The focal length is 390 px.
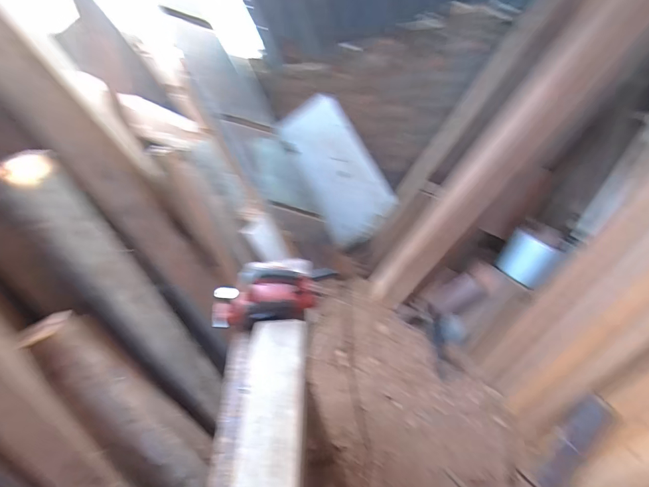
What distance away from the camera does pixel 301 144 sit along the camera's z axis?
165.7cm

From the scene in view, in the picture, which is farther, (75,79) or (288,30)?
(288,30)

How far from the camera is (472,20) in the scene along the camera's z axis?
141.8 cm

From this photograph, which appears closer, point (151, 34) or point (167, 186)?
point (167, 186)

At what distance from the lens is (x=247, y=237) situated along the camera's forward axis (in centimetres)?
152.2

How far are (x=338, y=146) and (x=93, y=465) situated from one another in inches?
53.27

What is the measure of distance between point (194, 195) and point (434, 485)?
1.259m

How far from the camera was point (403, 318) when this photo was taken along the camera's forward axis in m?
1.647

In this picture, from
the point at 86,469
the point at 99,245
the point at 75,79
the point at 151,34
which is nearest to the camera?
the point at 86,469

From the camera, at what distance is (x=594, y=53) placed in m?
1.093

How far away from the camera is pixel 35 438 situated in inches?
27.38

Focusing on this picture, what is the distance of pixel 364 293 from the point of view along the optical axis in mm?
1786

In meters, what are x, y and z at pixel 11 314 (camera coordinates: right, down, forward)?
(-0.615, 0.139, 0.763)

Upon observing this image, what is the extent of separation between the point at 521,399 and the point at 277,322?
0.919m

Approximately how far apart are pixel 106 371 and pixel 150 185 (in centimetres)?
66.3

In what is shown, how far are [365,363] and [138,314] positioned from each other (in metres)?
0.939

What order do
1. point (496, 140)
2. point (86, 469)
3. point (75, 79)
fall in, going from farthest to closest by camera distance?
point (496, 140), point (75, 79), point (86, 469)

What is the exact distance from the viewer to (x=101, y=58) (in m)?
1.338

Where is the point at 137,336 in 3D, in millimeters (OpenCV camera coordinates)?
(-480, 240, 999)

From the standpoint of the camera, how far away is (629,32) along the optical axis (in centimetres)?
105.4

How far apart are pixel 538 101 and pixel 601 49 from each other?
0.194 metres

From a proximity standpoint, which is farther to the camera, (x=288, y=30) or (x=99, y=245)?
(x=288, y=30)

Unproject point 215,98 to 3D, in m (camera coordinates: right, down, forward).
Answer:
(-0.426, -0.566, 1.518)
